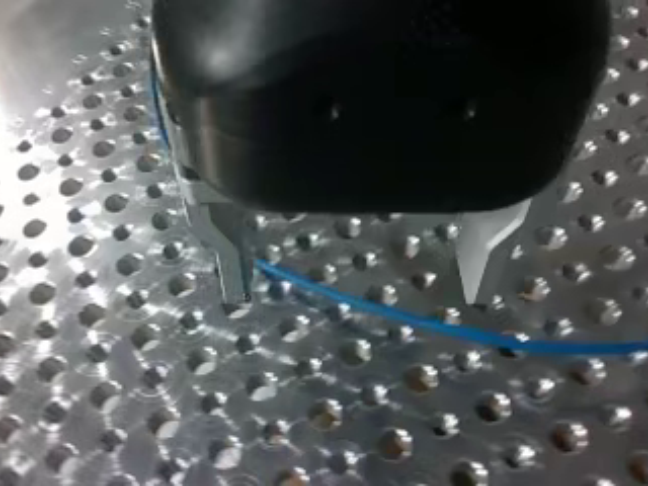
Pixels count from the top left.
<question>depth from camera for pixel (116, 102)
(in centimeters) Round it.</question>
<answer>25 centimeters</answer>
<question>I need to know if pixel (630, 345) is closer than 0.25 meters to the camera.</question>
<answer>yes</answer>
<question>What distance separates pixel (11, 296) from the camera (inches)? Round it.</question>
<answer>8 inches</answer>
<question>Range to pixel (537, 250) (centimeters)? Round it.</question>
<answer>19 centimeters</answer>
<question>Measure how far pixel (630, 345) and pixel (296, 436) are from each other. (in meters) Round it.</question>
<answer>0.10 meters</answer>
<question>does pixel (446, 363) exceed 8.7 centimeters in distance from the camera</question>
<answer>yes</answer>
